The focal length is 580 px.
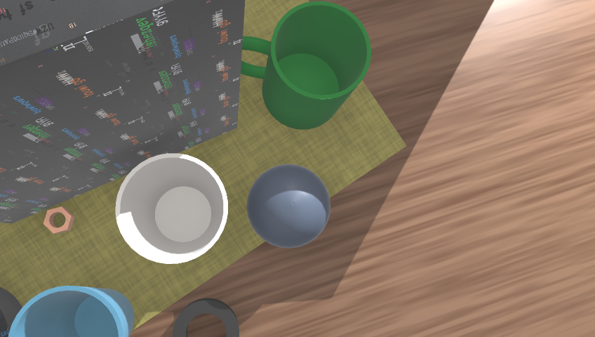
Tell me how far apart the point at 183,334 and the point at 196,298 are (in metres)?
0.03

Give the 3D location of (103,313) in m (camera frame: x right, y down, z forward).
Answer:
(-0.155, 0.116, 0.461)

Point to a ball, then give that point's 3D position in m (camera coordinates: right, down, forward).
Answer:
[288,206], at (-0.006, 0.028, 0.426)

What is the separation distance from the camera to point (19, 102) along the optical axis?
232 millimetres

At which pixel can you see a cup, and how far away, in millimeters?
(171, 208), 477 millimeters

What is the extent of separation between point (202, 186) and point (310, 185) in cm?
8.7

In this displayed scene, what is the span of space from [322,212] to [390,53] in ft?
0.57

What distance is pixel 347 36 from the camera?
432 mm

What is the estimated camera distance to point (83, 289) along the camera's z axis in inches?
14.30

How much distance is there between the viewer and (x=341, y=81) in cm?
49.4

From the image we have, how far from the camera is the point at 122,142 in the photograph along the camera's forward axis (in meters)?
0.37

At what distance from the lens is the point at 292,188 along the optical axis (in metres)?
0.43

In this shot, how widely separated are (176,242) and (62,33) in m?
0.29

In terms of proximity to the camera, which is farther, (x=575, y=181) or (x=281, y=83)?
(x=575, y=181)

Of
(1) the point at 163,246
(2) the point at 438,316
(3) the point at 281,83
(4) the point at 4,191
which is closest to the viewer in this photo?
(4) the point at 4,191

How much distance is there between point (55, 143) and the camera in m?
0.31

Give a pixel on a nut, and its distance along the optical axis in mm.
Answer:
[52,215], 462 mm

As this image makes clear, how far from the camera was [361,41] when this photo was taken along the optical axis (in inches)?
16.24

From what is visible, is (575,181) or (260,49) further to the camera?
(575,181)

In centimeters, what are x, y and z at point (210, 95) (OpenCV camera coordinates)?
(-5.3, -4.5, 35.1)

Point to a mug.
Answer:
(310, 62)
